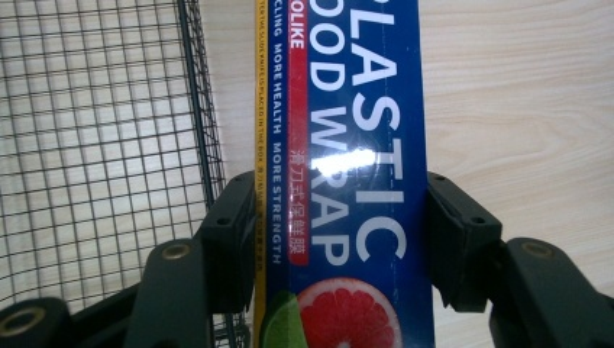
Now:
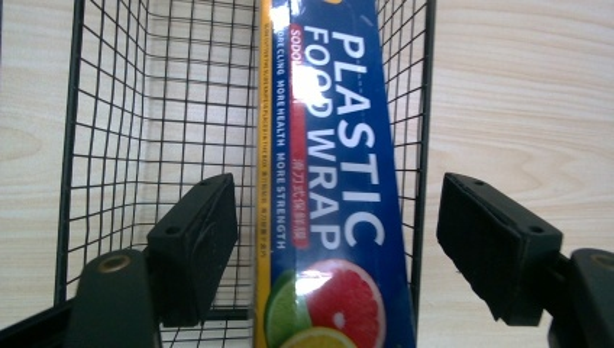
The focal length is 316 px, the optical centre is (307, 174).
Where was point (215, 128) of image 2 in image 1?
[77, 188]
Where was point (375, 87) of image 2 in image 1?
moved
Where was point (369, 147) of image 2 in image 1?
moved
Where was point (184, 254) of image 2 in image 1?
on the gripper
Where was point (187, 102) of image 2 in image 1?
[45, 170]
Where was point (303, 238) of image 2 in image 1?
moved
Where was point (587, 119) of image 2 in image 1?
[454, 91]
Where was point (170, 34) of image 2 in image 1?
[13, 112]
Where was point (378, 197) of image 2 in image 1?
moved
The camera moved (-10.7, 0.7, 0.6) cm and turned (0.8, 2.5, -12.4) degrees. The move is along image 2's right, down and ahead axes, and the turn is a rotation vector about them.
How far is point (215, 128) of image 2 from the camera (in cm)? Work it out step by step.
Same point in image 1: (77, 188)
Lens distortion: small
Without the rotation = (77, 188) rotated by (-0.8, -2.5, 12.4) degrees = (57, 140)
Shift in x = 57 - 215 = -158 px
Pixels from centre = 57 - 307 = -250 px
Depth = (focal length * move right - pixels from centre * move ahead) / shift = (316 * (-10.7) - (-250) * 0.6) / (-158) = (-3381.2 - (-150)) / (-158) = -3231.2 / (-158) = 20.5 cm
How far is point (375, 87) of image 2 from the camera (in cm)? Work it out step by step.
Same point in image 1: it moved, so can't triangulate
Depth by eye: about 12.1 cm
